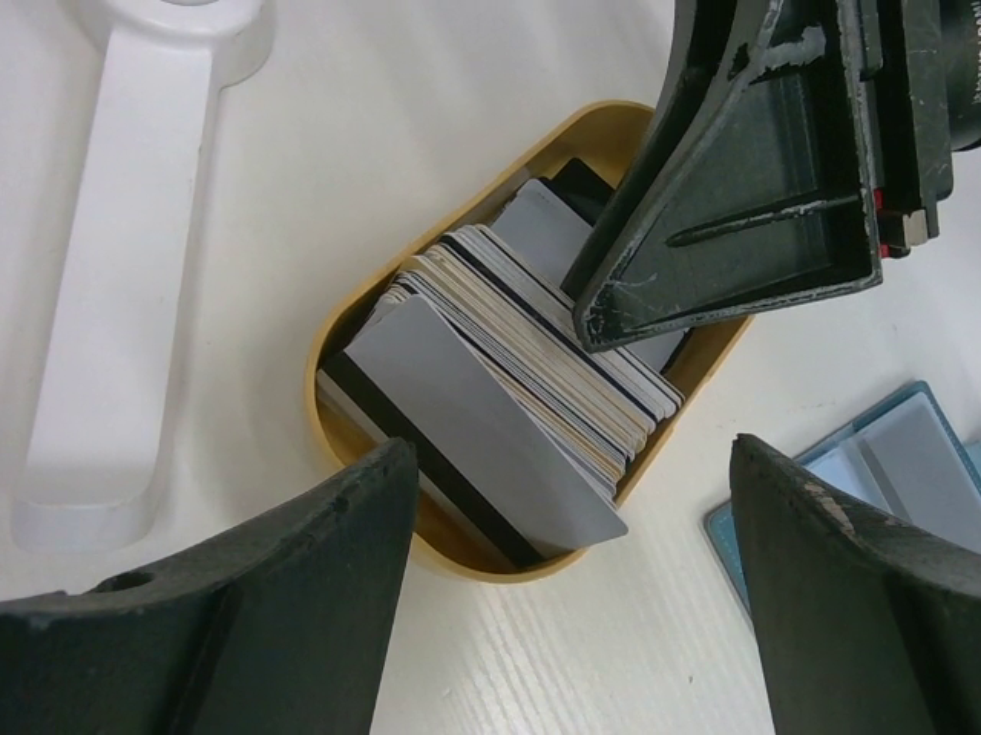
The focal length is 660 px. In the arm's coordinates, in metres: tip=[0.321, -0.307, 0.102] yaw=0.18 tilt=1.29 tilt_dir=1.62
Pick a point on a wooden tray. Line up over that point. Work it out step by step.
Wooden tray: pixel (600, 137)
Going straight down, the gripper lands at: (505, 494)
Offset right in the picture: about 0.039 m
Offset up in the picture: about 0.152 m
Picture right, in the arm's axes = (cos(yaw), sin(yaw)) = (cos(0.18), sin(0.18)) = (0.984, 0.179)
Picture up, in the arm's axes = (-sin(yaw), cos(yaw)) = (-0.179, 0.984)
Move = offset right * picture right + offset up * picture up = 0.039 * (0.984, 0.179) + 0.152 * (-0.179, 0.984) = (0.011, 0.157) m
Target = tip + move = (0.321, -0.307) + (0.011, 0.157) = (0.332, -0.150) m
Distance to move = sqrt(0.011^2 + 0.157^2) = 0.157 m
Already lined up (within 0.02 m)? 0.157 >= 0.02, so no
